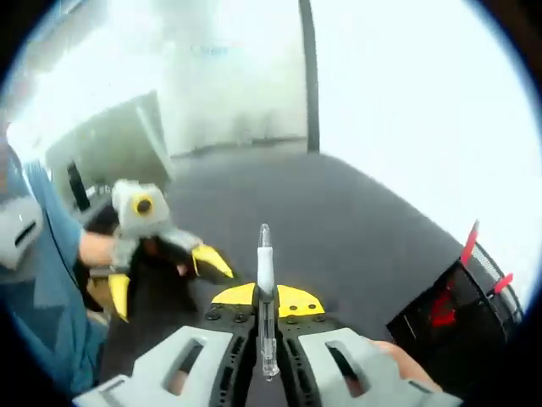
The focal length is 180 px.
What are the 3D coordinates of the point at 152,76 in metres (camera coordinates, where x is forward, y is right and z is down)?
(0.540, -0.536, -0.576)

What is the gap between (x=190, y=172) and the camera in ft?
2.319

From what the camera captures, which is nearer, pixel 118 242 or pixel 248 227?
pixel 118 242

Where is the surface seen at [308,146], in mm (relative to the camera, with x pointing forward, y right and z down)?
(885, 205, -290)

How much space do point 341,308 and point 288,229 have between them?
183 millimetres

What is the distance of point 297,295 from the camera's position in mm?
88

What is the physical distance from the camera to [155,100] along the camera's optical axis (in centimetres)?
60.8

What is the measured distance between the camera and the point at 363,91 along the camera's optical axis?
0.451 metres

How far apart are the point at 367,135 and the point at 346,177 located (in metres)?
0.167

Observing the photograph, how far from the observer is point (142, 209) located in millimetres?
189

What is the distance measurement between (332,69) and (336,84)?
3.04 inches

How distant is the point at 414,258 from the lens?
229 mm

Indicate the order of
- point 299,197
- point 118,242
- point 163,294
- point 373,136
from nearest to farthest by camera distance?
point 118,242 → point 163,294 → point 299,197 → point 373,136

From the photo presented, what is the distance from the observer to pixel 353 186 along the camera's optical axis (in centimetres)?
48.8

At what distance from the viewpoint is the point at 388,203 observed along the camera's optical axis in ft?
1.292

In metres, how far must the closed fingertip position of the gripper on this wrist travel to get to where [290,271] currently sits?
0.134

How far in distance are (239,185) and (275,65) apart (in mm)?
603

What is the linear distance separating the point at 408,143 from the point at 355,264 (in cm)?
36.1

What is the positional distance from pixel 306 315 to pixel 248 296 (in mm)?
34

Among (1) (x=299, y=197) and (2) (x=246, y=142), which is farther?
(2) (x=246, y=142)

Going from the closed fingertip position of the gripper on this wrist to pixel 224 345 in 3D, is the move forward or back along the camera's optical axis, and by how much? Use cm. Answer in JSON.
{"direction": "back", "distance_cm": 8.2}

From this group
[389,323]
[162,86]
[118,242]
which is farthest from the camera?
[162,86]

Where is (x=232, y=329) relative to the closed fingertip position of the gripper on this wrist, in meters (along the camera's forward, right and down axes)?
(-0.071, -0.026, -0.006)

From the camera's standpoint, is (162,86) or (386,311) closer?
(386,311)

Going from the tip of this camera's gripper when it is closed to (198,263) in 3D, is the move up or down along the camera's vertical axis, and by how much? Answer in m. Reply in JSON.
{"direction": "down", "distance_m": 0.021}

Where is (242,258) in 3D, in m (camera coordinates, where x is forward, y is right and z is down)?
(0.282, -0.043, 0.091)

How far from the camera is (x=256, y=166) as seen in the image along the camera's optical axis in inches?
27.18
